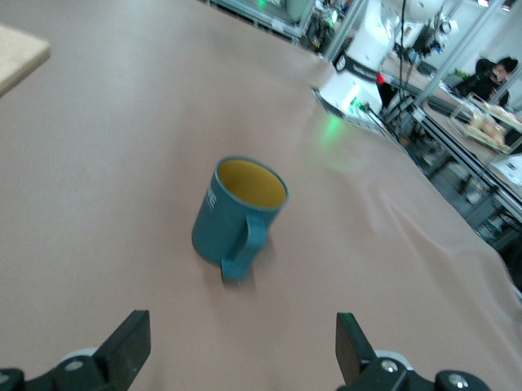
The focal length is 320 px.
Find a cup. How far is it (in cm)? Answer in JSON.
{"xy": [234, 242], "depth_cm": 31.6}
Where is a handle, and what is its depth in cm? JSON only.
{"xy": [234, 265], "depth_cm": 31.3}
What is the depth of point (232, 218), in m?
0.30
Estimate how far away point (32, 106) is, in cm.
41.4
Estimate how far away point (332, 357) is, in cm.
31.4
